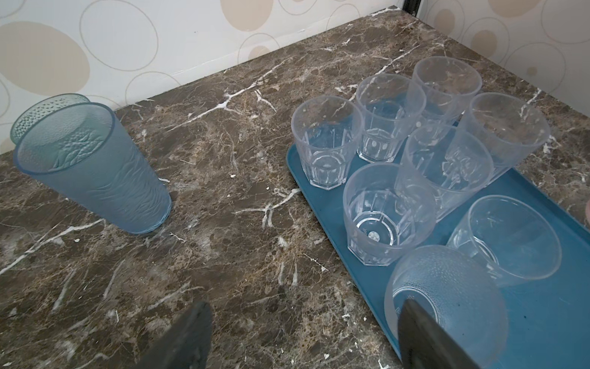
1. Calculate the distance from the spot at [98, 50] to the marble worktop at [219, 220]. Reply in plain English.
335 mm or so.
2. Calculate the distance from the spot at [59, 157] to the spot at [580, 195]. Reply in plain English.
630 mm or so.
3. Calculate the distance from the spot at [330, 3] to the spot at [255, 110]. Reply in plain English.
313 mm or so.
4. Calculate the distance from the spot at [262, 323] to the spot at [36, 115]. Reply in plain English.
344 mm or so.
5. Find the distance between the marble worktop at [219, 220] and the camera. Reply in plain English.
Looks like 340 mm.
